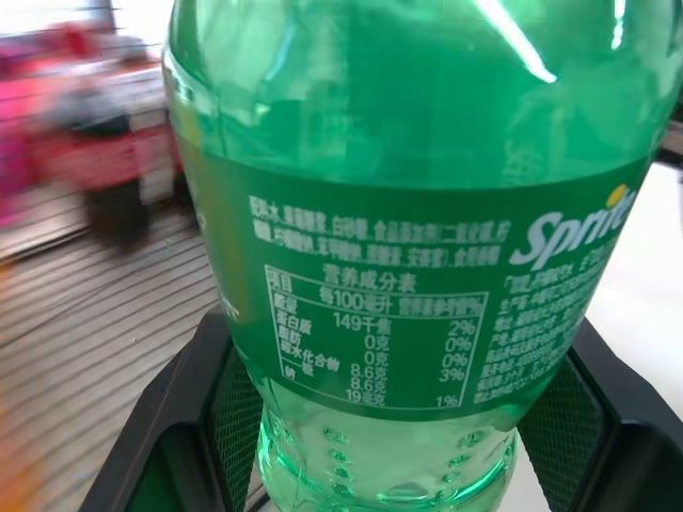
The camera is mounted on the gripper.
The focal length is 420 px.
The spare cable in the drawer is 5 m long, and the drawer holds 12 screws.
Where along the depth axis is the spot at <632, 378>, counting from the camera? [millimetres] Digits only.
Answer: 62
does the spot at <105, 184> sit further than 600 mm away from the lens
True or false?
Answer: False
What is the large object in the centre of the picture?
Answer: Bottle
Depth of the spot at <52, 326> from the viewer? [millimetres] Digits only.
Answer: 281
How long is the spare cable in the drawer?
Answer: 5 m
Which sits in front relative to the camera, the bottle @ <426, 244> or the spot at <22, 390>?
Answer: bottle @ <426, 244>
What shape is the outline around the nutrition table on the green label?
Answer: The outline around the table is a rectangle.
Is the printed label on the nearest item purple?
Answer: No, the label is green.
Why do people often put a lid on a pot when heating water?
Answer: A lid traps heat so the water boils faster.
